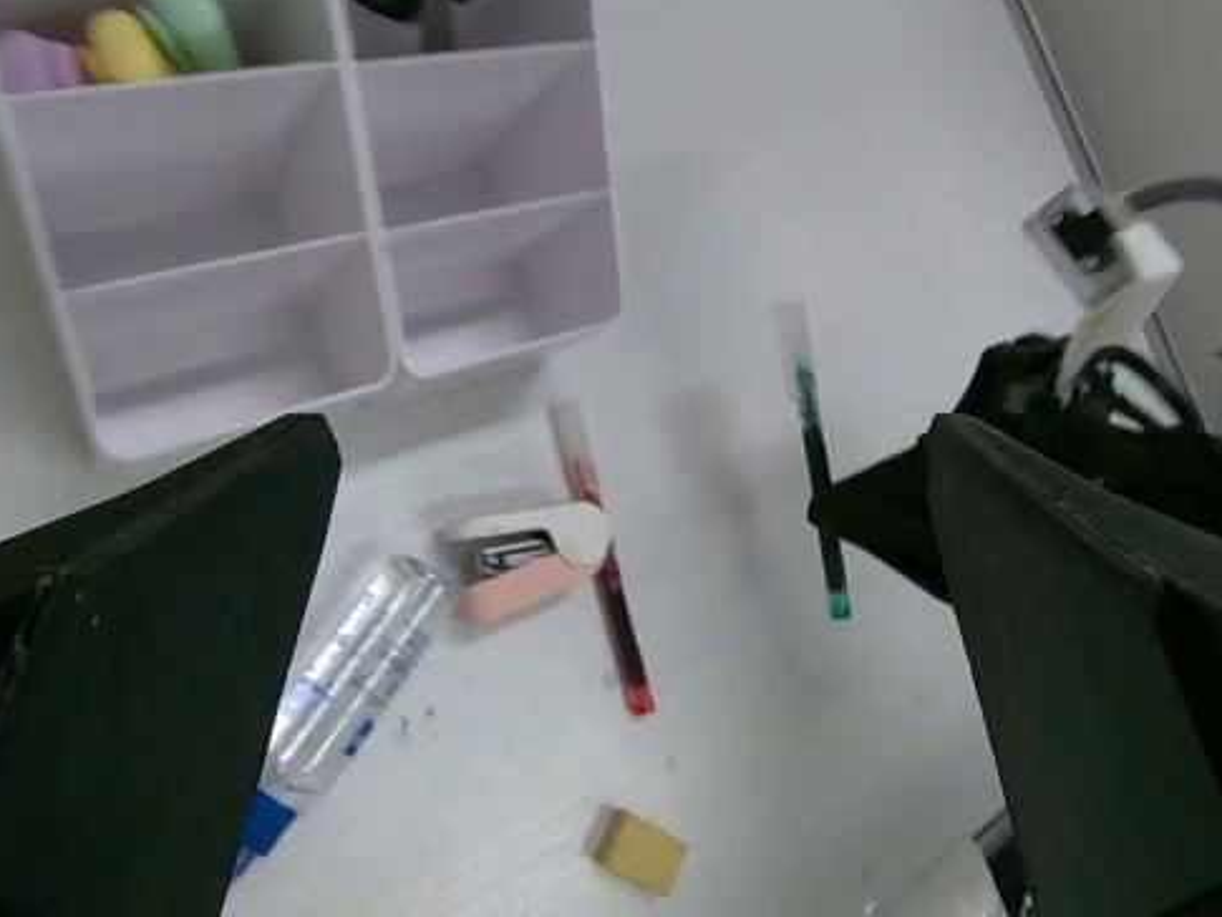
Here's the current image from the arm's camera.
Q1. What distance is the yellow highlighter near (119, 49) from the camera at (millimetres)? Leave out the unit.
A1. 280

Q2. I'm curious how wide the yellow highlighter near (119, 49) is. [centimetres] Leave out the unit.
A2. 2.2

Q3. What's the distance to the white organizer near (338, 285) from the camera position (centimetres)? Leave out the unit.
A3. 35.5

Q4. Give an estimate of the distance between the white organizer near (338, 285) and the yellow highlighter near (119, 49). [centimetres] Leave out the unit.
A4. 10.6

